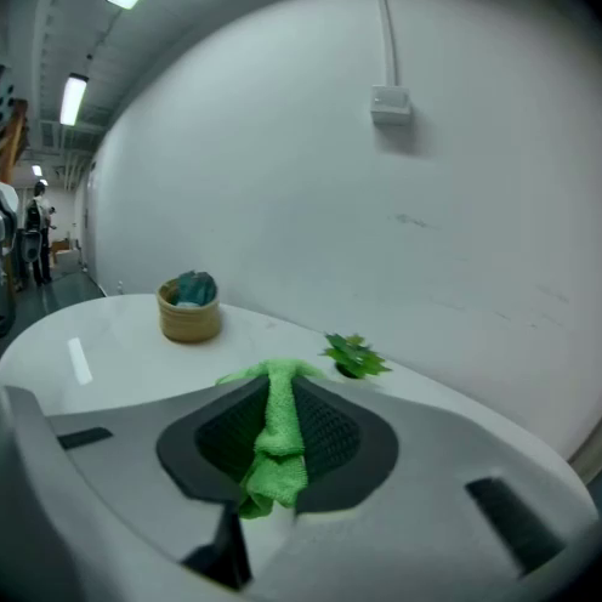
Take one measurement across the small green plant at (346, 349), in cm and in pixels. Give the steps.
Real size ≈ 9.2 cm
Edges: (330, 333), (372, 376)
Size in the image = √((372 − 330)² + (376 − 333)²) = 60 px
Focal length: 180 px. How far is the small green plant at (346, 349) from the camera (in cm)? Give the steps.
Distance from the camera = focal length × real size / size in the image = 180 × 9.2 / 60 = 27.6 cm
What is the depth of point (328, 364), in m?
0.348
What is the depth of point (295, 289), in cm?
48.7
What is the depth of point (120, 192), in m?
1.127
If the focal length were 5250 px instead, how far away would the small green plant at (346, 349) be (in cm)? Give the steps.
Distance from the camera = focal length × real size / size in the image = 5250 × 9.2 / 60 = 805.0 cm
